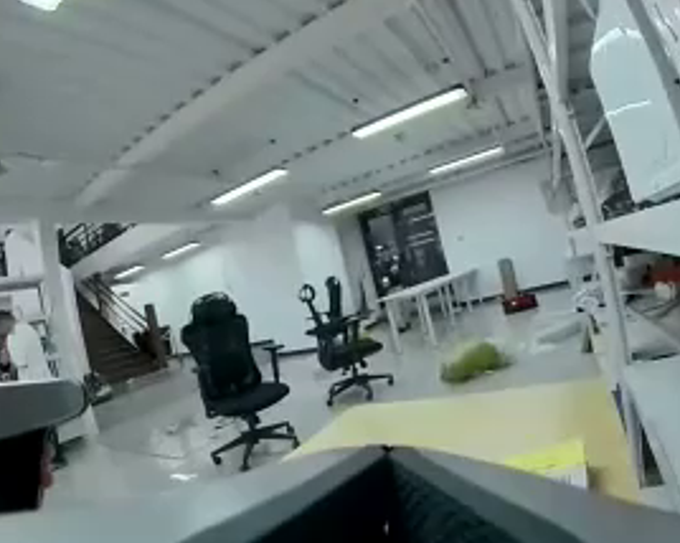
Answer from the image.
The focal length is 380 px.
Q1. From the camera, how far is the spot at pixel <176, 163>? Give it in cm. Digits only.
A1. 406.5

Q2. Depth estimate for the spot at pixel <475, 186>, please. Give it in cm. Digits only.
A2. 465.1

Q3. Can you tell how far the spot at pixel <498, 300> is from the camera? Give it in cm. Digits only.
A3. 464.7

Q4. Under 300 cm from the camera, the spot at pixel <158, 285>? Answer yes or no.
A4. no

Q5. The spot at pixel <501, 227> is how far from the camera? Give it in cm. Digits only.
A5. 458.8

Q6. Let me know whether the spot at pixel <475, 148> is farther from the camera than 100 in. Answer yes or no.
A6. yes

